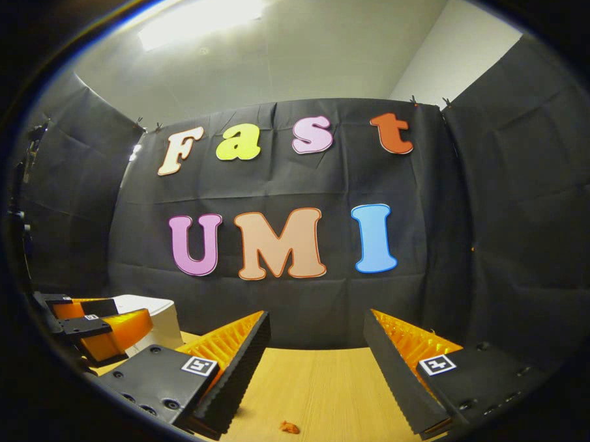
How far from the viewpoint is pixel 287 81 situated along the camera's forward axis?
187.0 cm

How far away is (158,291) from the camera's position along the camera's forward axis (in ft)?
2.661

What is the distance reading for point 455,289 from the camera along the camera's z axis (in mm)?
619

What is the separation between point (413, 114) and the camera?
0.892 m

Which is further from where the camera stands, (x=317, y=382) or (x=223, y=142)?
(x=223, y=142)

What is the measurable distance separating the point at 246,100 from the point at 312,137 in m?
1.775

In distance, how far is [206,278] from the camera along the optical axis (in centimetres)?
82.4

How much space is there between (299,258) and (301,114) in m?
0.809

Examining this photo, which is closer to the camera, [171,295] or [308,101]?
[171,295]

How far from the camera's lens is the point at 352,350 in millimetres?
648

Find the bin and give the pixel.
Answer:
[154, 319]

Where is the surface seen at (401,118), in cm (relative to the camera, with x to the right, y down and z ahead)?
(52.8, -61.5, 88.9)

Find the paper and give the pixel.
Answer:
[289,427]

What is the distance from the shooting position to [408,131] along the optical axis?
2.828 feet

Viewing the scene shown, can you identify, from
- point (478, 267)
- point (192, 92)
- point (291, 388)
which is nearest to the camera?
point (291, 388)

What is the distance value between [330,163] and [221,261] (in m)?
0.640

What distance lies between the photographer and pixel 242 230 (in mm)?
842

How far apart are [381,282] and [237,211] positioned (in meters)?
0.644

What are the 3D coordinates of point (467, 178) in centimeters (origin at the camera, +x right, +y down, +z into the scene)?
(76.8, -24.4, 72.1)
